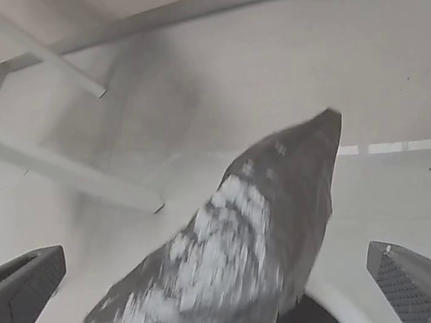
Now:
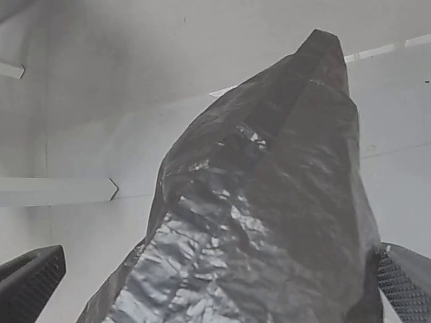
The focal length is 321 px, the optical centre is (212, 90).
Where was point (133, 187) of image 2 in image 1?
[177, 205]
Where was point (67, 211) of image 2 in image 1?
[113, 213]
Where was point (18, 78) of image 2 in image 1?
[98, 96]
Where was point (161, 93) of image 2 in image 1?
[218, 137]
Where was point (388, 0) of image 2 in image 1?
[412, 100]
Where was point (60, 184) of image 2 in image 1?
[124, 185]
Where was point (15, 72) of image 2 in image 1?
[97, 90]
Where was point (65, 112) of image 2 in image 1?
[134, 133]
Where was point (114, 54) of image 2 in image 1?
[187, 97]
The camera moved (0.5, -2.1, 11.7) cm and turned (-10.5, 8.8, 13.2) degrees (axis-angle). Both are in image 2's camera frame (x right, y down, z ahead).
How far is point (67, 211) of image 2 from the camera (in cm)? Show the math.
Match in image 1: (113, 213)
Lens distortion: too large to triangulate
Depth ≈ 51.3 cm
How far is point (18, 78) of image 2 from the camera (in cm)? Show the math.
Match in image 1: (98, 96)
Lens distortion: too large to triangulate
Depth ≈ 64.8 cm
